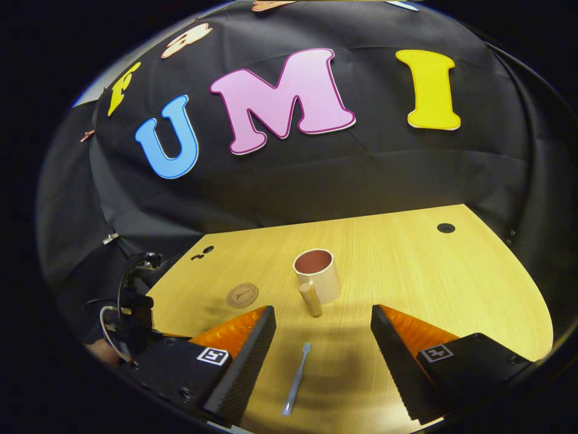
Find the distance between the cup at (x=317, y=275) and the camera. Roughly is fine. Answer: 29 centimeters
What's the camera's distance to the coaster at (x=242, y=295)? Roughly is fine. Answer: 42 centimeters
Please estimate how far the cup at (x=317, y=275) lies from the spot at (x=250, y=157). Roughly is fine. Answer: 43 centimeters
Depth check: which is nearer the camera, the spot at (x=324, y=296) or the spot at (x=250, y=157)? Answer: the spot at (x=324, y=296)
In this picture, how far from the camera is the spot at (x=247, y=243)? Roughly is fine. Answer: 67 centimeters
